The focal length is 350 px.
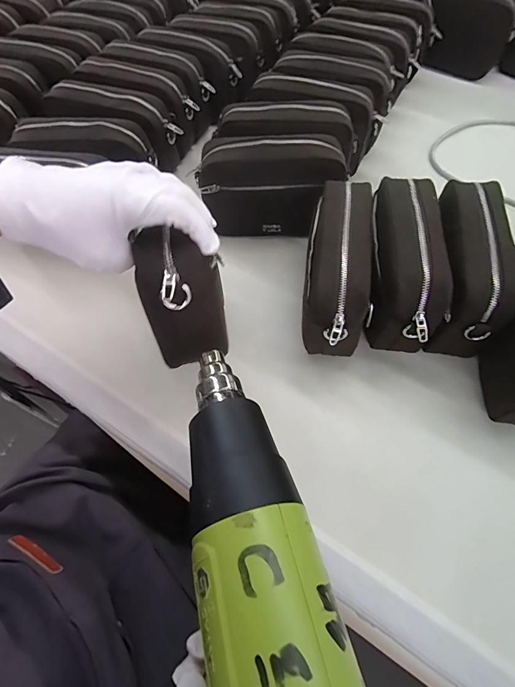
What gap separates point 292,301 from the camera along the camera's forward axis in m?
0.469

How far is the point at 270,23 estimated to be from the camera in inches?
25.29

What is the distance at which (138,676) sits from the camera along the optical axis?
33.6 centimetres

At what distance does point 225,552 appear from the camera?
17.9cm

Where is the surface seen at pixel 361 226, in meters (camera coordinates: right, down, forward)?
(0.108, -0.122, 0.363)

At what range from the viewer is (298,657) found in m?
0.152

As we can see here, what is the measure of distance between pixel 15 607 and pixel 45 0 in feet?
3.420

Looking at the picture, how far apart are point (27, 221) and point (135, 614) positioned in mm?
400

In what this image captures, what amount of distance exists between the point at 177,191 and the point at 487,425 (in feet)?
1.292

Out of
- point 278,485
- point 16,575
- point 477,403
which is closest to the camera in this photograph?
point 278,485

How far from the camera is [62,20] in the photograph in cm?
65.5

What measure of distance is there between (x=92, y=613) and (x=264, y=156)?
21.29 inches

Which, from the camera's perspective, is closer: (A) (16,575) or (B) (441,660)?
(B) (441,660)

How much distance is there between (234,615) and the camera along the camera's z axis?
0.536 feet

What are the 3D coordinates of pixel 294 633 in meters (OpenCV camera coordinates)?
(0.017, 0.130, 0.157)

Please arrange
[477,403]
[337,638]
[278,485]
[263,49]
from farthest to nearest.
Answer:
[263,49]
[477,403]
[278,485]
[337,638]

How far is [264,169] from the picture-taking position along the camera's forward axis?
0.443 metres

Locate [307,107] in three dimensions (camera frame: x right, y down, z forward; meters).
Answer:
(0.070, -0.325, 0.481)

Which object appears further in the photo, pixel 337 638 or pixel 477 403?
pixel 477 403

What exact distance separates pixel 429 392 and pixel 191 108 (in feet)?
1.809

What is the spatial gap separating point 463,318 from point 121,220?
0.329 meters

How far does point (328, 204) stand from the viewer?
1.255 feet

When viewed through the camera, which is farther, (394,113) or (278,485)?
(394,113)
